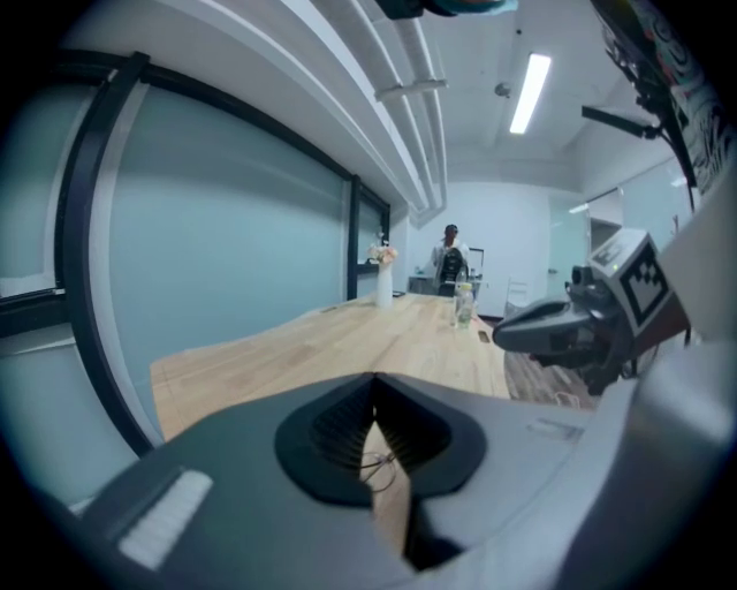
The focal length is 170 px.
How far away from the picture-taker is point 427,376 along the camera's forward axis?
34.1cm

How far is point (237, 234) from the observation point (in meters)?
0.693

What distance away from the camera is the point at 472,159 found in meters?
2.593

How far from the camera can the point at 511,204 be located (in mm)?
2469

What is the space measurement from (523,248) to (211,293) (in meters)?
4.005

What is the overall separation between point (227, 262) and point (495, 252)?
3.580 m

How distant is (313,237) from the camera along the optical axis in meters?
1.170

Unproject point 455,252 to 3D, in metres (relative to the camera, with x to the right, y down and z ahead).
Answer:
(1.005, -0.465, 1.925)

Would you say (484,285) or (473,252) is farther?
(484,285)

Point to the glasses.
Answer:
(381, 464)

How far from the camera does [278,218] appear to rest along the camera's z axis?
2.909 feet

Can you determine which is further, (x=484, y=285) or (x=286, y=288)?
(x=484, y=285)

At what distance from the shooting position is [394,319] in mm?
705

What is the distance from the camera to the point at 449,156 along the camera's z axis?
2741mm

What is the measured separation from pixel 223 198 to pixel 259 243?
28.5 centimetres

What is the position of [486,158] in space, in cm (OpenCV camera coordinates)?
(222.3, -257.2, 248.8)

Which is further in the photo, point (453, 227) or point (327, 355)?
point (453, 227)

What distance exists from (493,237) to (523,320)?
3.394m
